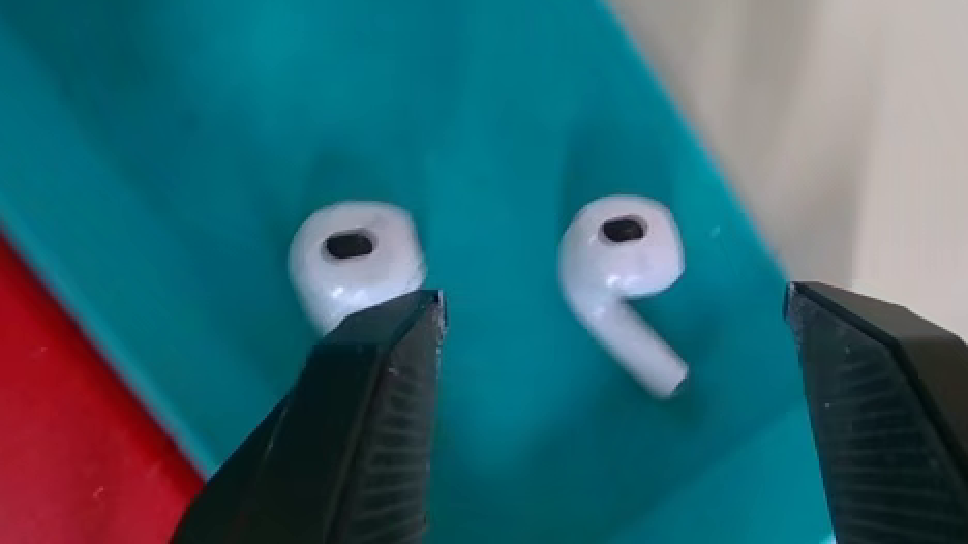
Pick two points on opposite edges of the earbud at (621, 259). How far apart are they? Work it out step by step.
True size ≈ 3.0 cm
Edge pixels: (619, 195), (625, 368)
Size in the image = √((625 - 619)² + (368 - 195)²) = 173 px
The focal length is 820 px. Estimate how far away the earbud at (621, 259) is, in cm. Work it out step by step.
Depth = focal length · true size / size in the image = 820 · 3.0 / 173 = 14.2 cm
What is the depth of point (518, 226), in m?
0.141
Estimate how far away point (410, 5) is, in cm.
13.8
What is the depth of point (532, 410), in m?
0.146
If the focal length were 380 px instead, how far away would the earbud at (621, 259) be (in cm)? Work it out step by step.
Depth = focal length · true size / size in the image = 380 · 3.0 / 173 = 6.6 cm
